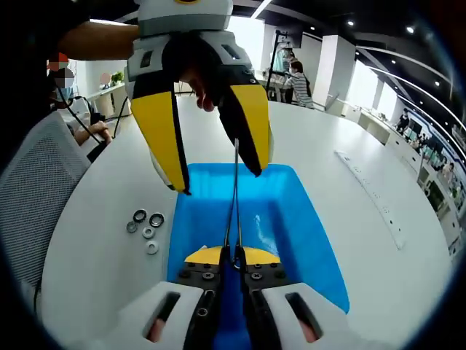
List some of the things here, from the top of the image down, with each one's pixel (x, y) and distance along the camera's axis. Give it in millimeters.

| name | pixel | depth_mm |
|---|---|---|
| white cabinet | [352, 114] | 2151 |
| metal ring | [136, 215] | 158 |
| blue plastic tray | [278, 216] | 175 |
| metal ring | [156, 219] | 159 |
| metal ring | [132, 227] | 145 |
| metal ring | [148, 232] | 145 |
| metal ring | [151, 246] | 134 |

